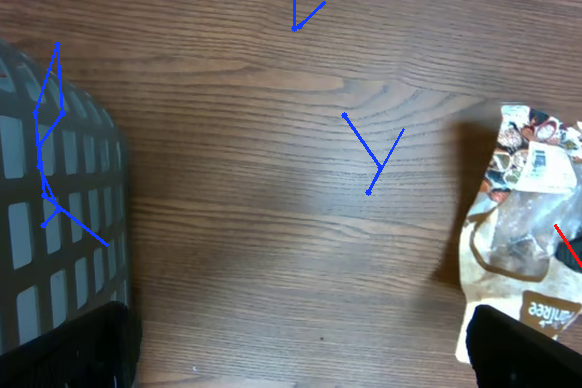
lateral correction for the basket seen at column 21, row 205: Left.
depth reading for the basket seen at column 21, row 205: 14 centimetres.
